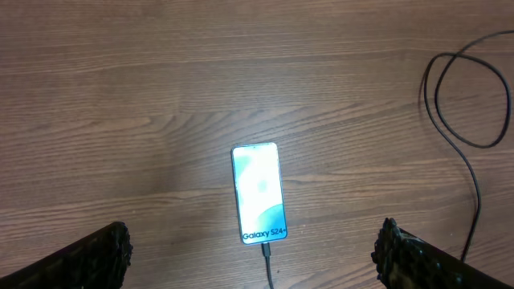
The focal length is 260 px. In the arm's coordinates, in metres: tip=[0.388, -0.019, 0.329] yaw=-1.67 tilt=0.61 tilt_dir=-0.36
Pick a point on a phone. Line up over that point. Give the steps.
Phone: at (261, 212)
Where the gripper would land: (220, 193)
Gap right in the picture ≈ 0.065 m
Gap up in the picture ≈ -0.030 m
Picture right, in the arm's axes = (cos(yaw), sin(yaw)) = (cos(-1.67), sin(-1.67)) = (-0.099, -0.995)
Picture up, in the arm's axes = (-sin(yaw), cos(yaw)) = (0.995, -0.099)
Move = gap right × picture right + gap up × picture up = 0.065 × (-0.099, -0.995) + (-0.030) × (0.995, -0.099) = (-0.036, -0.062) m
Goal = tip + move = (0.388, -0.019) + (-0.036, -0.062) = (0.352, -0.081) m
Distance to move = √((-0.036)² + (-0.062)²) = 0.072 m
Lined up to begin with (within 0.02 m)? 0.072 ≥ 0.02, so no
